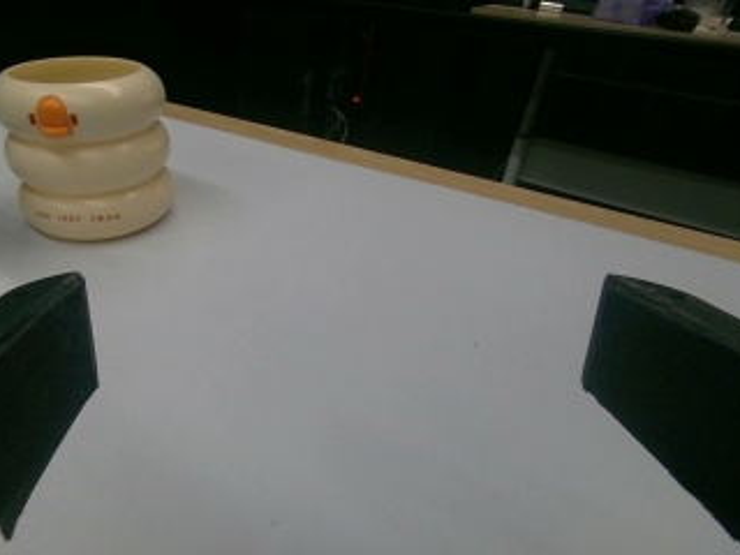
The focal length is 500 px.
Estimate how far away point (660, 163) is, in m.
1.366
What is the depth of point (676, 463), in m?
0.078
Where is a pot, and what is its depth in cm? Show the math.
Pixel: (82, 144)
Endpoints: (5, 156), (169, 141)
Apparent size = √((169 − 5)² + (156 − 141)²) = 165 px
Physical size ≈ 9.8 cm
Depth = focal length × physical size ÷ apparent size = 500 × 9.8 ÷ 165 = 29.7 cm
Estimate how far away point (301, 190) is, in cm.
40.4
